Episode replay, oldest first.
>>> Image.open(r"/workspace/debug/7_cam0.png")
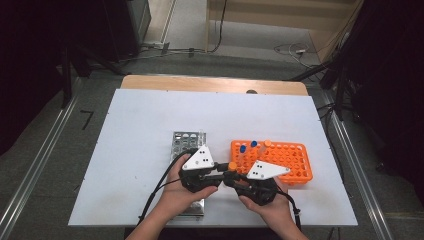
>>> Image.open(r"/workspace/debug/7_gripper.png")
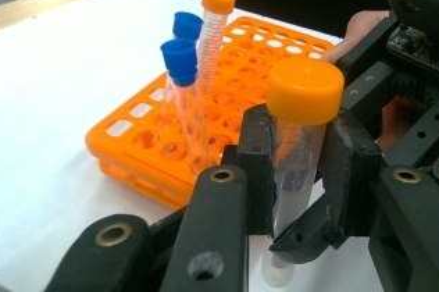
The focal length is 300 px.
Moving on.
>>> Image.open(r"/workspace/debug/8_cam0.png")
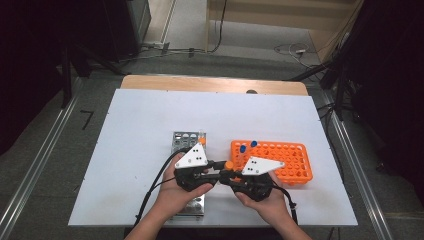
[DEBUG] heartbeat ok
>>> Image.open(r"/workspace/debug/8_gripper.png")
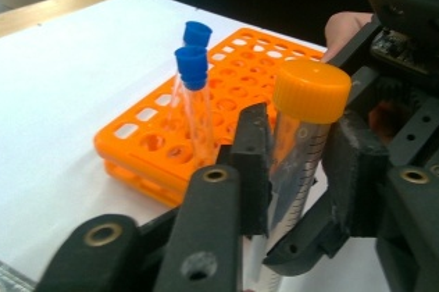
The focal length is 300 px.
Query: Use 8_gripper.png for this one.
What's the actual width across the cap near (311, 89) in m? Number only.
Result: 0.020
